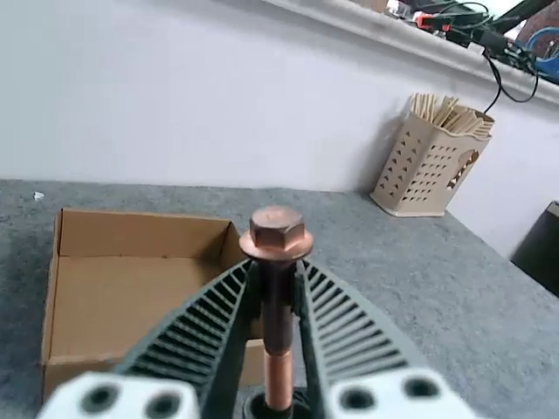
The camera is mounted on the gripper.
Pixel (416, 148) sits 60.8 centimeters from the camera.
The range from the camera to the copper bolt @ (277, 234) is 11.1 centimeters.
From the viewpoint of this photo, pixel (203, 269) is 39.3 centimeters away.
The 3D distance between pixel (416, 148) and the copper bolt @ (277, 234) comes to 54.9 centimeters.
The camera sees pixel (148, 44) at a depth of 40.2 centimeters.
Looking through the camera, pixel (479, 241) is about 72.2 centimeters away.
Between pixel (425, 174) and pixel (25, 224), the one that comes first in depth is pixel (25, 224).
